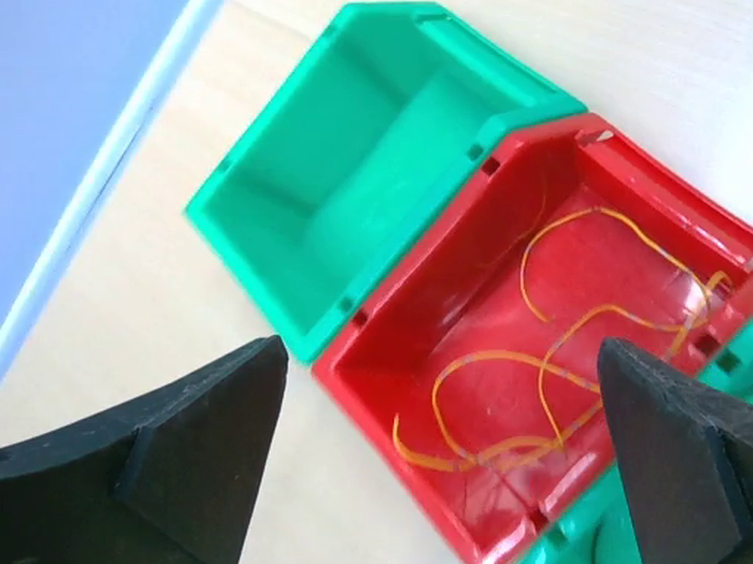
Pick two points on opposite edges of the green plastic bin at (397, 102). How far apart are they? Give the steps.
True size ≈ 17.9 cm
Opposite edges: (233, 271), (485, 39)
Size in pixels = √((485 − 233)² + (271 − 39)²) = 343 px
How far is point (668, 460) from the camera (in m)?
0.103
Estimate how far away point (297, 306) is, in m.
0.286
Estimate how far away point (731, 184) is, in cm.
28.6
